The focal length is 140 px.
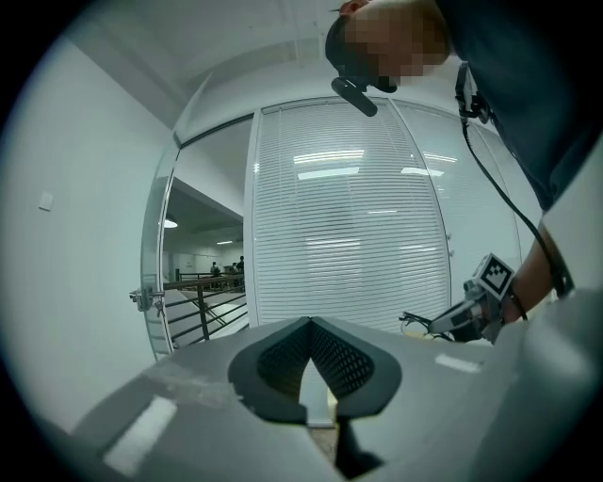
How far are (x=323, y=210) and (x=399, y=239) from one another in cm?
42.7

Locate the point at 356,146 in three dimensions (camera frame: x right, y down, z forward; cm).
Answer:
(32.8, -60.2, 75.7)

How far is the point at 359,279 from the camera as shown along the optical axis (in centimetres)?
66.3

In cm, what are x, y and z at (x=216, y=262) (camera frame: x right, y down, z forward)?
(-319.7, 71.2, 468.3)

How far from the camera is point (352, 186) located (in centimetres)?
72.8

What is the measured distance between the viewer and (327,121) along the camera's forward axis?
807mm

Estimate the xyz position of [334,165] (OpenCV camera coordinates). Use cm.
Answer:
(17.4, -45.2, 75.7)

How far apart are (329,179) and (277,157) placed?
1.176ft

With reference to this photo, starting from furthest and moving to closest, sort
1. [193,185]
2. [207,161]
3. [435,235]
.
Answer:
1. [207,161]
2. [193,185]
3. [435,235]

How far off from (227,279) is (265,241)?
6.538 feet

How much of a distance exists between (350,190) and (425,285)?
0.661m

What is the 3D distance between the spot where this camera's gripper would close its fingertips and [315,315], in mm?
634

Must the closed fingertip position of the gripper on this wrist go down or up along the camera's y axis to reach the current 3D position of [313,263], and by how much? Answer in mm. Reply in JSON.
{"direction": "down", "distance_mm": 48}

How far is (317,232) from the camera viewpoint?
71.7 cm

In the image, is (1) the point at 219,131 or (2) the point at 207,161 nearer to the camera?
(1) the point at 219,131

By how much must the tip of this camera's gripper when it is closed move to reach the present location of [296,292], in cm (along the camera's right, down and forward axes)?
(-4.6, 19.5, 57.5)

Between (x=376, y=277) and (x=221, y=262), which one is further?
(x=221, y=262)

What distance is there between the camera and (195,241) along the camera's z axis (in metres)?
4.376

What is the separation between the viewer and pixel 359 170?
735 mm

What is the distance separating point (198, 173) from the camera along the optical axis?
149.5cm

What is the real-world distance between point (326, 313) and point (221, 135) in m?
2.062

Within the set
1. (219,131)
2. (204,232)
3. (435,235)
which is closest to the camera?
(435,235)

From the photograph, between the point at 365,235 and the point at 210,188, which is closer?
the point at 365,235

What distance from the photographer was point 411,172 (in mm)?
695

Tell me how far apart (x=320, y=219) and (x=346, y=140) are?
22.19 inches

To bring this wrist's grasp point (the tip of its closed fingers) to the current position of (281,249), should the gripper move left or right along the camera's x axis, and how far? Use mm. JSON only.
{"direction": "left", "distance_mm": 124}

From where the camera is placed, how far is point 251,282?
697mm
